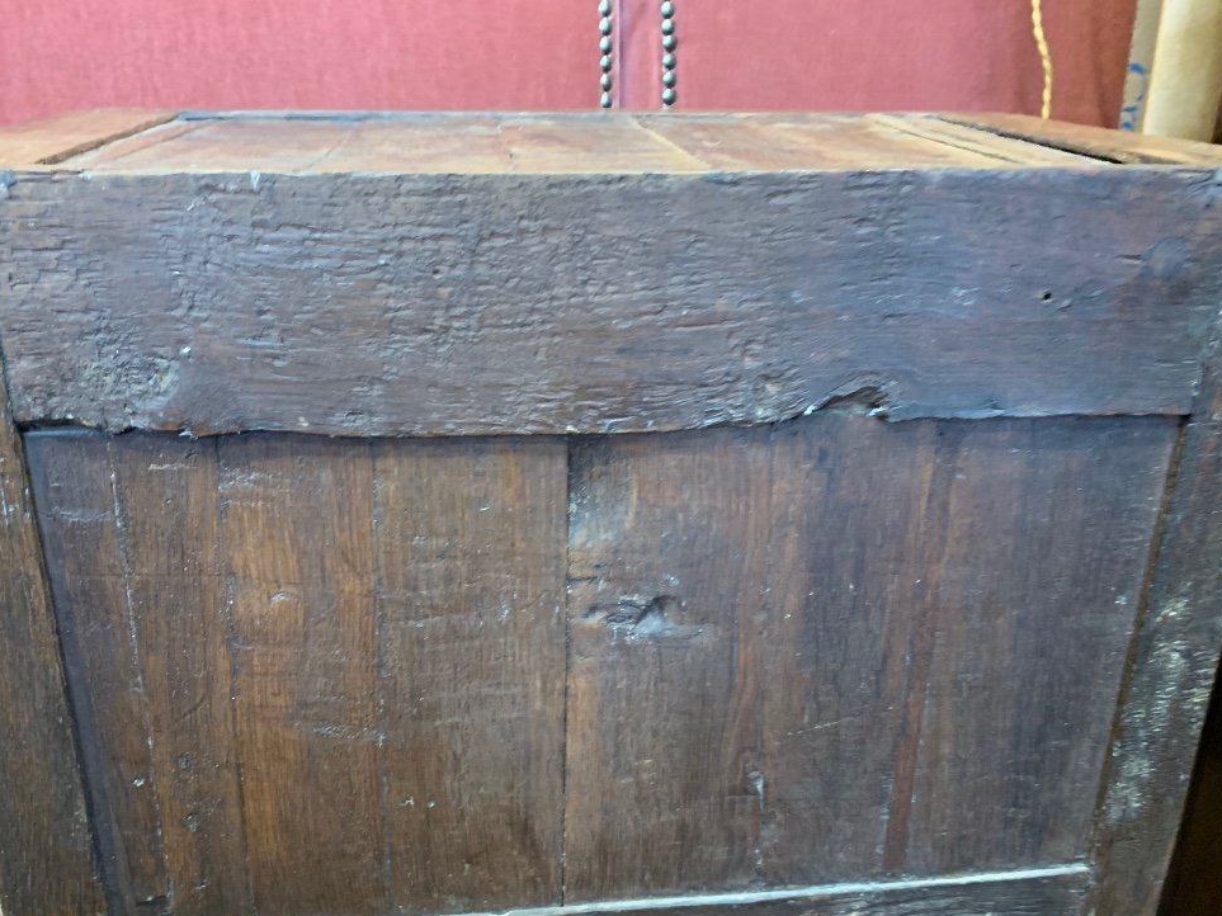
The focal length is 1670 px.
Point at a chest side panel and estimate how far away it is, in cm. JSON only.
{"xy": [594, 657], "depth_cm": 73.7}
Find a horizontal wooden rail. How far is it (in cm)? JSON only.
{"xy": [598, 292], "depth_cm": 67.1}
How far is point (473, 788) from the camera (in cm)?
75.6
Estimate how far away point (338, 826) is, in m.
0.754
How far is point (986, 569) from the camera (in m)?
0.739
